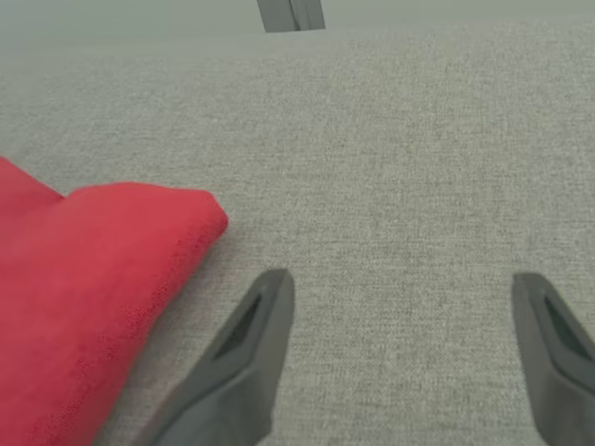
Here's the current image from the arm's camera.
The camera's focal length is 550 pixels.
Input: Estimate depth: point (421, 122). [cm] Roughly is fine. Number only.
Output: 24
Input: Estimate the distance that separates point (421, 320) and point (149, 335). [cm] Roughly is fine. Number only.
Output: 9
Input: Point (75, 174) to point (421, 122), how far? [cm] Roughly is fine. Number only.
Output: 16
